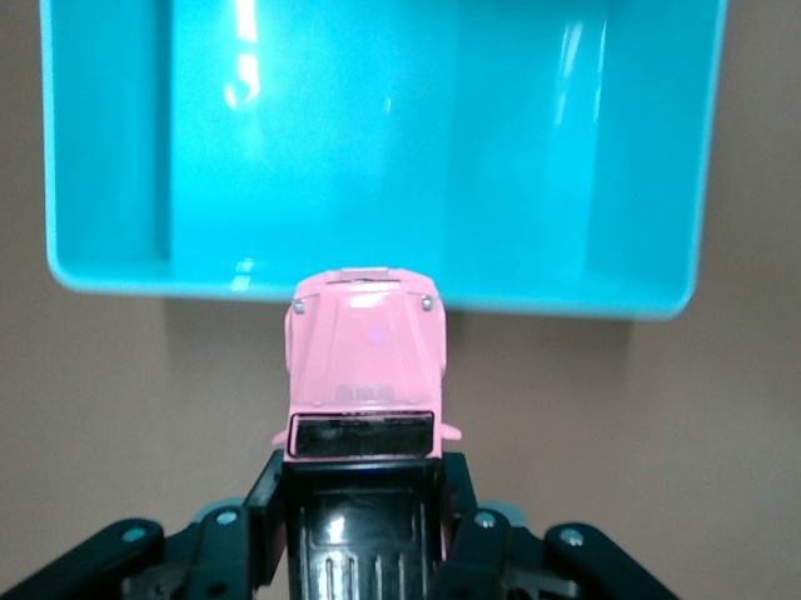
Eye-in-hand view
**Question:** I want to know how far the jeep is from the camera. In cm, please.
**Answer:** 15.7 centimeters

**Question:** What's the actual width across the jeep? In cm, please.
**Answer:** 5.2 centimeters

